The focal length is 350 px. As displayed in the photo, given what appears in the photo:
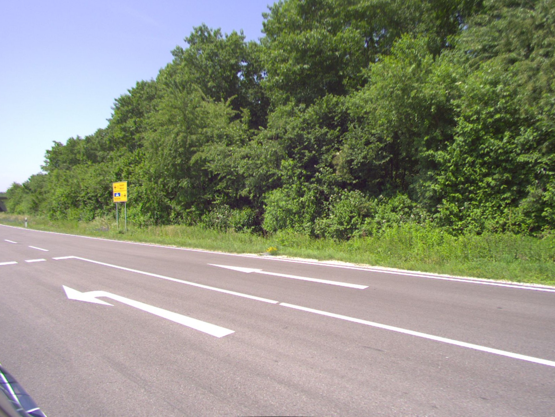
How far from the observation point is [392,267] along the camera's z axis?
938 centimetres

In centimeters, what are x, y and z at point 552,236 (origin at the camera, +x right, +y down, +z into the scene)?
(728, 72, 914)

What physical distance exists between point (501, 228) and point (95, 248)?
15.4 meters

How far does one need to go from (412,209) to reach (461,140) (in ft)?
10.8

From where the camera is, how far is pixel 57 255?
12.7 meters

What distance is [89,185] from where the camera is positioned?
3552 centimetres

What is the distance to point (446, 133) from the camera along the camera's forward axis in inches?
495

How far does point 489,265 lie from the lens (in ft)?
27.5

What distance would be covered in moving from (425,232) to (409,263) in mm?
2733

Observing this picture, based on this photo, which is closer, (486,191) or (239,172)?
(486,191)

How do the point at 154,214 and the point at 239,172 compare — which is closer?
the point at 239,172

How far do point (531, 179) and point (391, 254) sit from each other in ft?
16.0

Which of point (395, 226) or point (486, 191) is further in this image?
point (395, 226)

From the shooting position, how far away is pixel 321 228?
15891mm

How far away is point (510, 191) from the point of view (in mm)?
11001

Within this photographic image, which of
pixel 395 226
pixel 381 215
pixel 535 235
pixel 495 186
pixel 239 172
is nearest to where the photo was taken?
pixel 535 235

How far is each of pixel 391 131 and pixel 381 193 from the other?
142 inches

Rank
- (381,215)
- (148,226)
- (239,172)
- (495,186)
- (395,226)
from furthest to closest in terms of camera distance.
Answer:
(148,226) → (239,172) → (381,215) → (395,226) → (495,186)

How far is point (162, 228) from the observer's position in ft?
67.5

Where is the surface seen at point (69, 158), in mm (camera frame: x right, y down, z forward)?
(-46777, -10922, 77960)

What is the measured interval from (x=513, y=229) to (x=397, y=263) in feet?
14.1

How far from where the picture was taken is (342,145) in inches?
655

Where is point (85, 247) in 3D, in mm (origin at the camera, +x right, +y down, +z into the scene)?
(-8803, 1727, 15925)
